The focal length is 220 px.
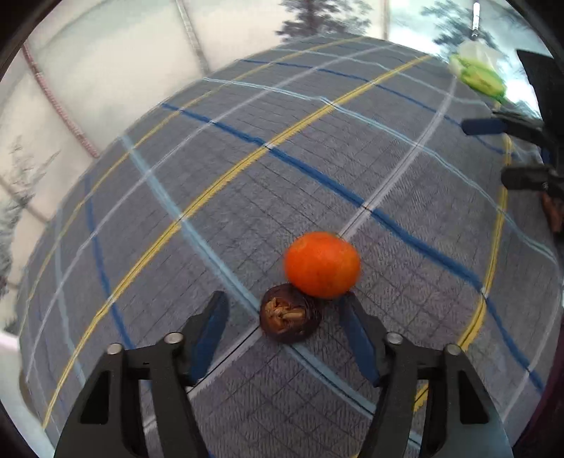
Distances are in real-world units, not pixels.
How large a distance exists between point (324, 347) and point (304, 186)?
115 mm

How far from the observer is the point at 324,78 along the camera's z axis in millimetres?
250

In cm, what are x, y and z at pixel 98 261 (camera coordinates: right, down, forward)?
(-19.6, 2.5, 16.8)

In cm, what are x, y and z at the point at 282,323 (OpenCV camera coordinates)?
(0.0, 4.2, 10.2)

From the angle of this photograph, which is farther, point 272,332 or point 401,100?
point 401,100

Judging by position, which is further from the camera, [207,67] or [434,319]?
[207,67]

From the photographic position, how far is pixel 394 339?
0.239 feet

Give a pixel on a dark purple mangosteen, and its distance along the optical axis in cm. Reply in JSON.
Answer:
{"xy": [290, 318], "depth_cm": 10.3}

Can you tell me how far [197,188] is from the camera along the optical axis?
182 mm

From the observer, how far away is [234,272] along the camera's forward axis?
0.140 metres

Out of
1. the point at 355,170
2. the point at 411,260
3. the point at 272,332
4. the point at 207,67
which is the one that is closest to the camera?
the point at 272,332

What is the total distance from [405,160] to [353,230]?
0.090 metres

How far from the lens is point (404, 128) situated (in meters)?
0.180

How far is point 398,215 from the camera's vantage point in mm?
139

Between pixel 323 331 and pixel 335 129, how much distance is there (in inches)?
6.99

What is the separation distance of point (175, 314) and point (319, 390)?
107mm

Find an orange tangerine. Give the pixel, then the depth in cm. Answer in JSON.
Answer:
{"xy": [322, 264], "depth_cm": 9.7}

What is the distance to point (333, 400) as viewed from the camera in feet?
0.315

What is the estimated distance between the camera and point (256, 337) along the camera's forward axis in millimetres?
120
